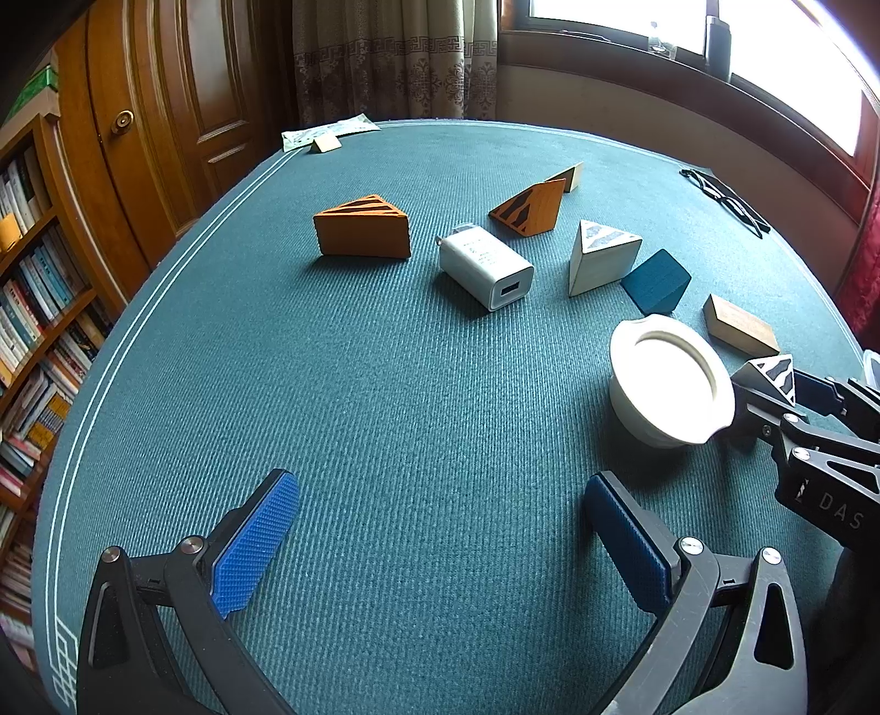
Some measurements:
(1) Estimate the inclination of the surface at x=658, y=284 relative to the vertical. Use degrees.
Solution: 46 degrees
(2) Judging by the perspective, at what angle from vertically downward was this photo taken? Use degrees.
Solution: 39 degrees
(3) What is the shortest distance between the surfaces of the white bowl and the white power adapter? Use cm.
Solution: 5.0 cm
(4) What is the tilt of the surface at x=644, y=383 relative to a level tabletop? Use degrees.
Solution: 11 degrees
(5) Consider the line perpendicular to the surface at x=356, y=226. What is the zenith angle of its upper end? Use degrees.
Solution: 88 degrees
